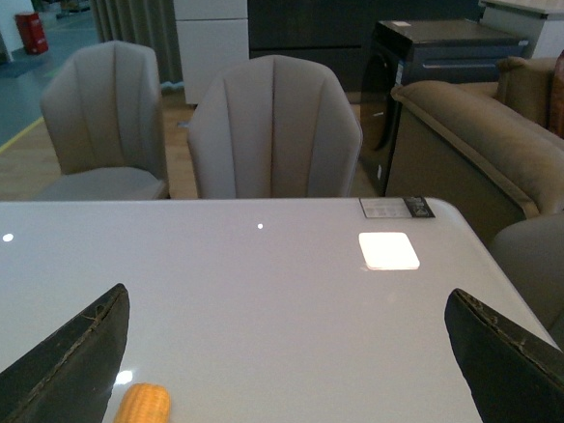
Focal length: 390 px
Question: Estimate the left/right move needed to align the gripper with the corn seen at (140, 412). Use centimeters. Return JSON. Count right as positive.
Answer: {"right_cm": -12.3}

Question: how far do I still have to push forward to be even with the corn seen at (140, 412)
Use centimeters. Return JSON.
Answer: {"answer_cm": 15.5}

